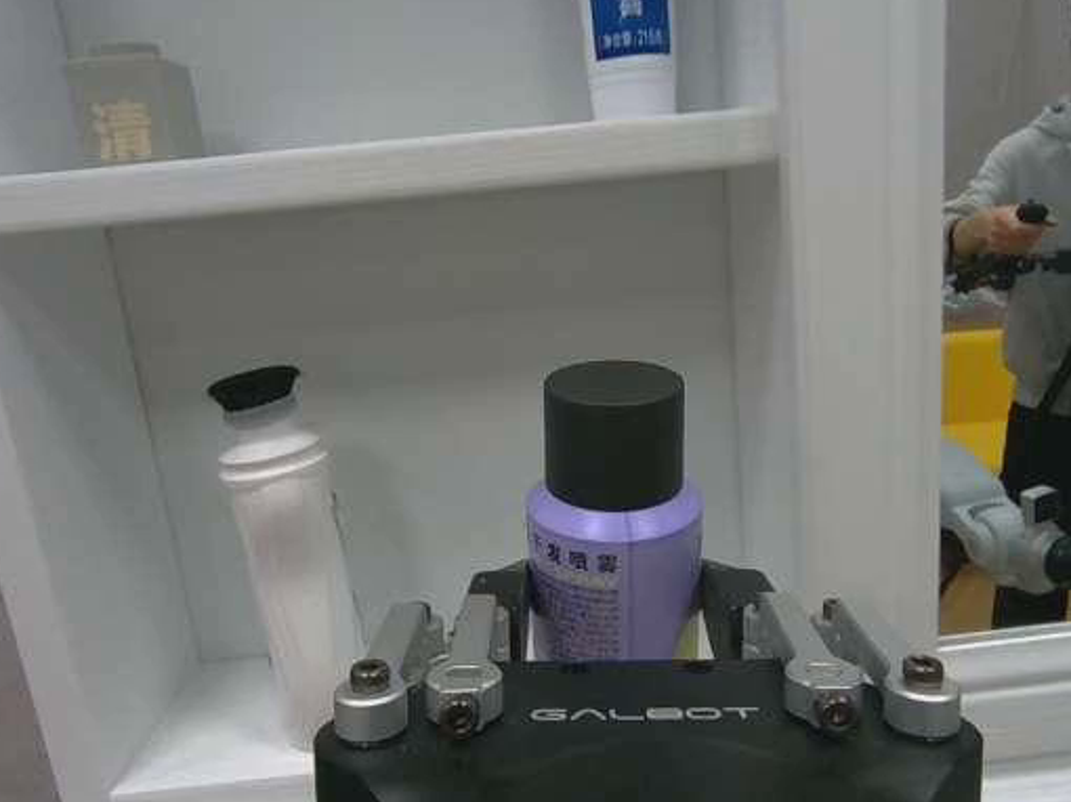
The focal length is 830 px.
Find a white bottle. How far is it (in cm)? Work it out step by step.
Location: (274, 471)
Opposite edges: (251, 567), (340, 544)
Size in the image = sqrt((340 - 251)^2 + (567 - 544)^2) = 92 px
Physical size ≈ 3.2 cm
Distance from the camera = focal length * physical size / size in the image = 830 * 3.2 / 92 = 28.9 cm
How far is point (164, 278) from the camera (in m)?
0.346
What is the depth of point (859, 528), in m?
0.285
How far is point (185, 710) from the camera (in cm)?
34.6
